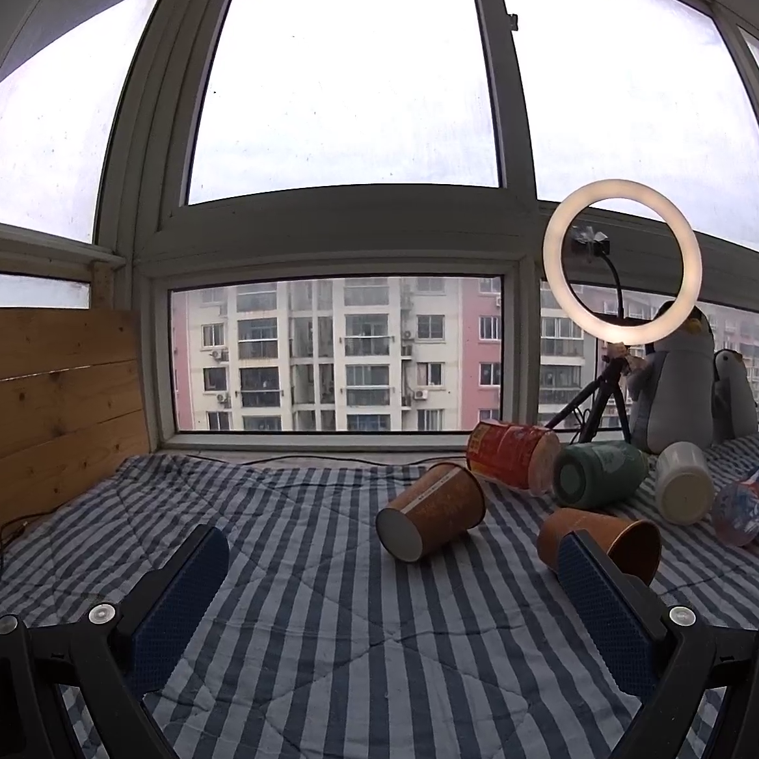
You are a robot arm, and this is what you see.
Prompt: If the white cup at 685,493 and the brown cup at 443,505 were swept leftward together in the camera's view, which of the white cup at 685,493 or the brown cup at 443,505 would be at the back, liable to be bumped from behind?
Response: The white cup.

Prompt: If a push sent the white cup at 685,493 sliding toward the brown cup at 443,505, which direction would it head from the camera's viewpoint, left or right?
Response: Left.

